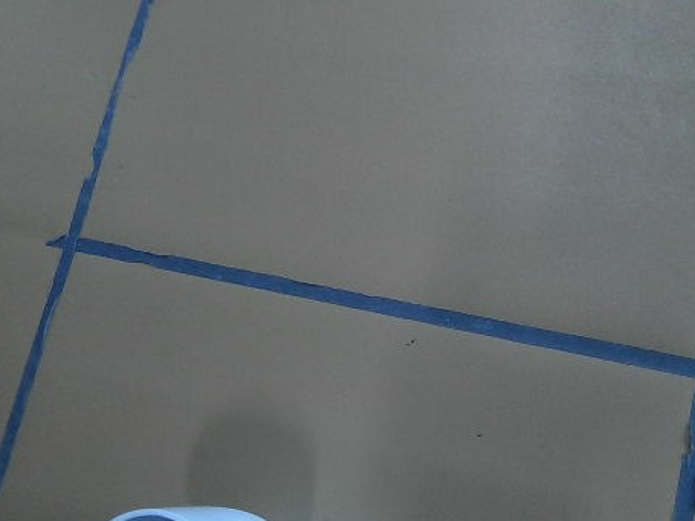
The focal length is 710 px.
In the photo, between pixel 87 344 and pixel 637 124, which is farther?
pixel 87 344

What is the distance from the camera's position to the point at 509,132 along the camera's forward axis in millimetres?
414

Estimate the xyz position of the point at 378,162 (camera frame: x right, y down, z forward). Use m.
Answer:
(0.019, -0.060, 0.433)

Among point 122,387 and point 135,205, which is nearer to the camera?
point 122,387

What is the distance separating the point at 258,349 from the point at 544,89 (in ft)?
0.752

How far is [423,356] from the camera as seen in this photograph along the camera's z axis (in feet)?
1.302

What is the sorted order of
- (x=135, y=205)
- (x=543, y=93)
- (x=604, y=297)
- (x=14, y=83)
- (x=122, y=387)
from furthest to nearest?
(x=14, y=83)
(x=135, y=205)
(x=122, y=387)
(x=543, y=93)
(x=604, y=297)

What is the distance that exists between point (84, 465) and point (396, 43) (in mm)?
325

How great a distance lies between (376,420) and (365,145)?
0.547 ft

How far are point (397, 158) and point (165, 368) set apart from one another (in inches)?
7.56

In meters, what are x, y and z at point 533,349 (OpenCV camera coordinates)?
(0.102, 0.049, 0.380)

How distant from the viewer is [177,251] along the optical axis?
1.502 ft

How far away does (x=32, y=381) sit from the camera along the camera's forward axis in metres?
0.465

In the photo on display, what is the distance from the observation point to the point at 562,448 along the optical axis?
0.364 m

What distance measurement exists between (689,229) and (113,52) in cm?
39.4

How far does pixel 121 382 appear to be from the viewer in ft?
1.467

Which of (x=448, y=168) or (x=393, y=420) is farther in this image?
(x=448, y=168)

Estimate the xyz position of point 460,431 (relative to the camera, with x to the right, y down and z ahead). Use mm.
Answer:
(62, 94, 381)

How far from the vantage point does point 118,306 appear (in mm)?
461

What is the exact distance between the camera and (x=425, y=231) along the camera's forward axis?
0.414m

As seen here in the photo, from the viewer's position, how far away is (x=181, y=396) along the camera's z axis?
43.4 centimetres

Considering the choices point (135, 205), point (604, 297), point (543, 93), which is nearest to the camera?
point (604, 297)

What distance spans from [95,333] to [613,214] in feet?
1.066
